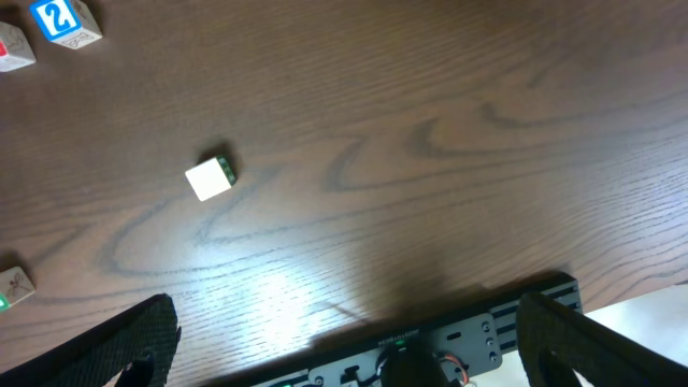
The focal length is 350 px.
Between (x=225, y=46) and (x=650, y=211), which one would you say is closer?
(x=225, y=46)

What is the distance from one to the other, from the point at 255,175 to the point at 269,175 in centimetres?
1.3

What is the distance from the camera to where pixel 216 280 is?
355 millimetres

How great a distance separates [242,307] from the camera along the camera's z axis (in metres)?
0.363

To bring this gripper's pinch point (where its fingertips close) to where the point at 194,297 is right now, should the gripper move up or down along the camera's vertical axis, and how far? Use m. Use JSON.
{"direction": "down", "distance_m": 0.073}

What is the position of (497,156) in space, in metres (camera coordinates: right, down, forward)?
(0.161, -0.037, 0.357)

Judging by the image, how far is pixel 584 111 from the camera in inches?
14.06

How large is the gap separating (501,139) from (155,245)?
363mm

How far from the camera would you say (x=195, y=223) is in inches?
13.47

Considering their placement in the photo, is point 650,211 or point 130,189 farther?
point 650,211

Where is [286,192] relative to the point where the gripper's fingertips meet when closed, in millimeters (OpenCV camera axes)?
(-53, -34, 250)

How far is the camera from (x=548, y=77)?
13.67 inches

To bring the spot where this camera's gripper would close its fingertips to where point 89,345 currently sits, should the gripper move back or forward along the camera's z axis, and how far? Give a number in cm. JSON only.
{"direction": "back", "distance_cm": 2.8}

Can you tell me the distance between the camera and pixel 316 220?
353 millimetres

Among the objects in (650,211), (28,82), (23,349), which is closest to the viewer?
(28,82)

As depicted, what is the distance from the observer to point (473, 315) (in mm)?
357

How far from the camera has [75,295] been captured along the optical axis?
0.344 metres

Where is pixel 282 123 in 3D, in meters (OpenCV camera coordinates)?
(-0.056, -0.066, 0.332)

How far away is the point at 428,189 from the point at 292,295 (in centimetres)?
17.8

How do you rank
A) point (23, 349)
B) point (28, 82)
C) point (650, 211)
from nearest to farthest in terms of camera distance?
point (28, 82), point (23, 349), point (650, 211)

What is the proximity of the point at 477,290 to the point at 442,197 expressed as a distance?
0.116 metres

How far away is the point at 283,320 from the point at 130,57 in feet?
0.962

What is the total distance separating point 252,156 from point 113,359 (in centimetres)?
27.5

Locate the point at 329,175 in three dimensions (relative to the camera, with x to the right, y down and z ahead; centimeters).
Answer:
(-1.1, -1.6, 34.5)

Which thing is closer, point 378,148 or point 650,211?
point 378,148

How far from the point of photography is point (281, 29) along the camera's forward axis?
12.49 inches

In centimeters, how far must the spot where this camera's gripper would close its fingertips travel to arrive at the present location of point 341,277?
27.7
